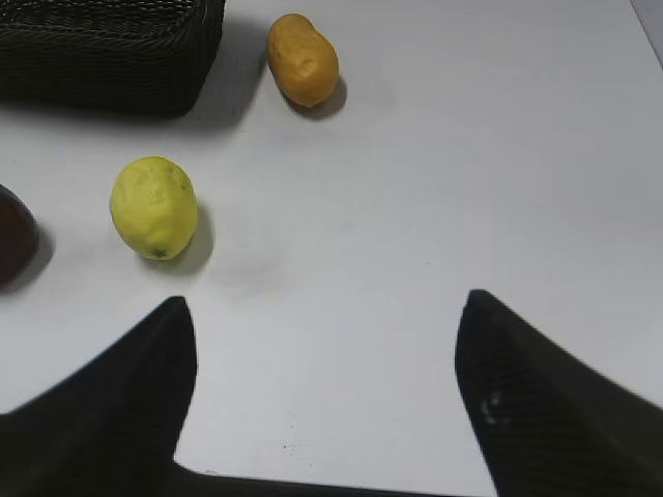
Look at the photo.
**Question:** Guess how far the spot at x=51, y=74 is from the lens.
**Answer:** 44.8 centimetres

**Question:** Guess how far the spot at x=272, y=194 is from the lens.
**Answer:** 43.8 centimetres

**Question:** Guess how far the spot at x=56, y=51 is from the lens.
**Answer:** 41.7 centimetres

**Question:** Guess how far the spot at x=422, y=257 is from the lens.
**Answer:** 38.8 centimetres

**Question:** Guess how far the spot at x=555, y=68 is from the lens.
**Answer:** 50.8 centimetres

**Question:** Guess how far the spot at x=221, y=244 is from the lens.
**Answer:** 40.9 centimetres

